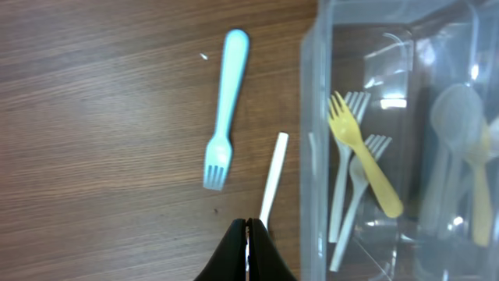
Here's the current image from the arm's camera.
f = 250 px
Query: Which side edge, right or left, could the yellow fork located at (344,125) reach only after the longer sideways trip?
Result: left
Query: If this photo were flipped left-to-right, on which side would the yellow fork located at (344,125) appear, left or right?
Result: left
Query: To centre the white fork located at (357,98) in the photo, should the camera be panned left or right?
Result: right
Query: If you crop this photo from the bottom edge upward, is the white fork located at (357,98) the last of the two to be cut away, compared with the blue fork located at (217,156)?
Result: yes
